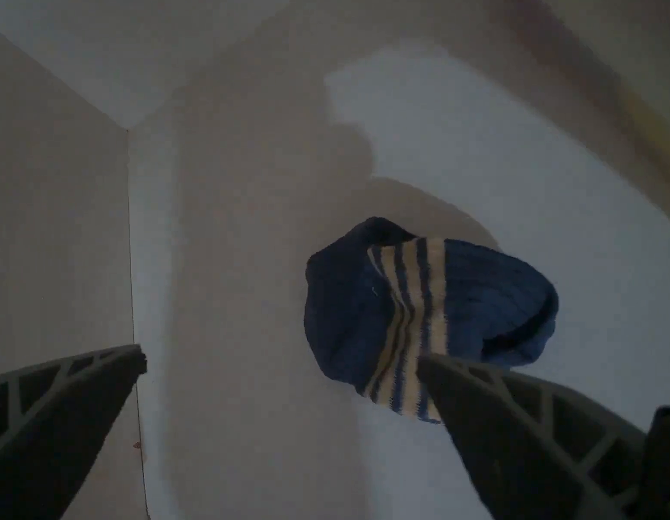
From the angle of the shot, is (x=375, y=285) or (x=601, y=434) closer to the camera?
(x=601, y=434)

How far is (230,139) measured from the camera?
1.297 ft

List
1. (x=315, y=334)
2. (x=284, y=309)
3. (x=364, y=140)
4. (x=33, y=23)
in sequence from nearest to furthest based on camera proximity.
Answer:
(x=315, y=334) < (x=284, y=309) < (x=364, y=140) < (x=33, y=23)

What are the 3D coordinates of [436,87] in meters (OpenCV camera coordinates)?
(0.077, -0.125, 0.304)

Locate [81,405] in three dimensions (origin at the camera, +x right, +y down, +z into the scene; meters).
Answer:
(-0.051, 0.030, 0.078)

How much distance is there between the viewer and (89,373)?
3.20 inches

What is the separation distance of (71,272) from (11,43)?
0.858ft

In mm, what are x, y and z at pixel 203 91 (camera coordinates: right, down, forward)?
(-148, -192, 454)

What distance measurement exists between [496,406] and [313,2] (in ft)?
1.490

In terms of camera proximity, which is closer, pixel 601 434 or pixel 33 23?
pixel 601 434

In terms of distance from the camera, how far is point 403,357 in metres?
0.196

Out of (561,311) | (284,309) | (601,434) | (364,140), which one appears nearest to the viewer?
(601,434)

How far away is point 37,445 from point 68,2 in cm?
46.2

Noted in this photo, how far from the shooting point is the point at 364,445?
237 millimetres

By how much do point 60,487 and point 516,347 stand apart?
0.182m

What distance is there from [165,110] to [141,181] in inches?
4.06

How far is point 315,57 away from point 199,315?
0.259 metres

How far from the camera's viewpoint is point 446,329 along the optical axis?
181 mm

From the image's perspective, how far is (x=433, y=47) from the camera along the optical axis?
320mm

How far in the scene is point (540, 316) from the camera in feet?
0.620

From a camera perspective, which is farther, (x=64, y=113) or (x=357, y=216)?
(x=64, y=113)

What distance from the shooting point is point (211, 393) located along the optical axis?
29.8cm

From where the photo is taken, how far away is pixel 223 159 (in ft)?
1.278
